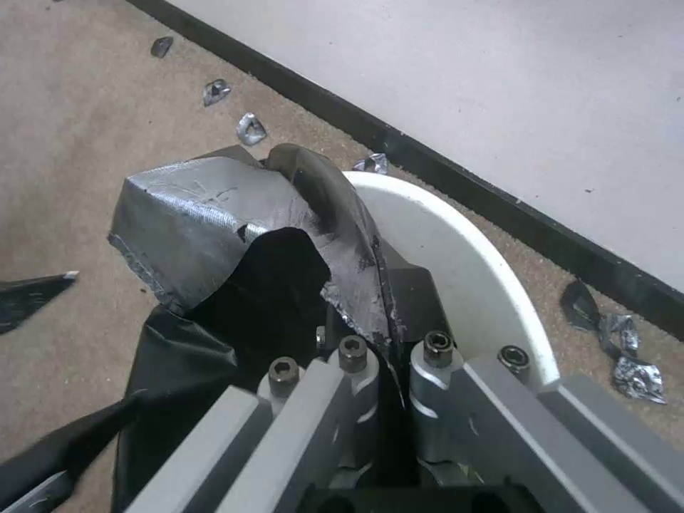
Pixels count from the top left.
Q1. depth from camera for the point at (x=128, y=335)
A1. 21.2 in

Q2. depth from camera for the point at (x=336, y=113)
A2. 25.6 in

Q3. depth from camera for the point at (x=97, y=24)
A3. 34.8 in

Q4. depth from camera for the point at (x=626, y=41)
A4. 12.8 in

Q5. depth from camera for the point at (x=106, y=200)
A5. 25.7 in

Q6. depth from camera for the point at (x=489, y=109)
A6. 18.0 in

Q7. Guess how far the point at (x=566, y=68) is from the lens.
A7. 14.6 in

